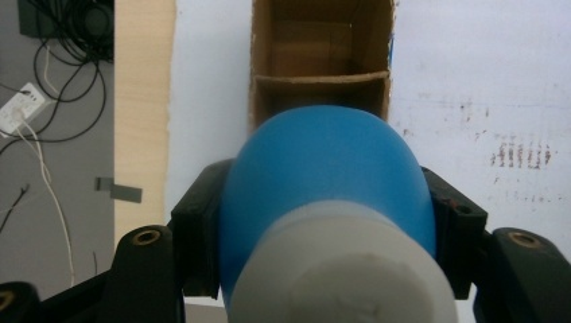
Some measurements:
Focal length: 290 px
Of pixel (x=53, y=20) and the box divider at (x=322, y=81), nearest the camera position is the box divider at (x=322, y=81).
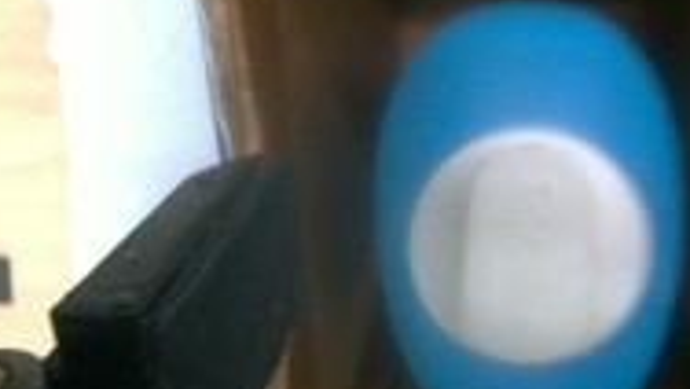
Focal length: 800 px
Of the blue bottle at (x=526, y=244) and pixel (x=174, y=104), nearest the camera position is the blue bottle at (x=526, y=244).
